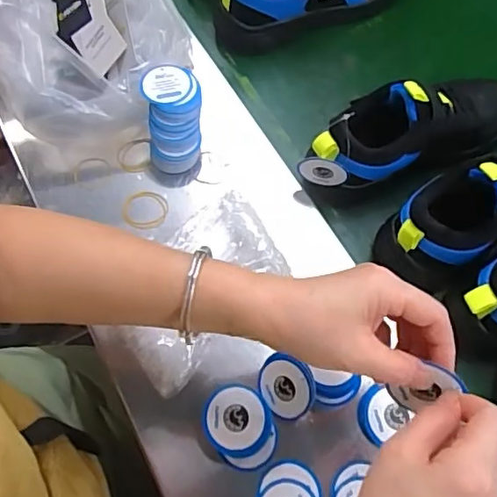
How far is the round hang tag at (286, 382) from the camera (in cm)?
45.3
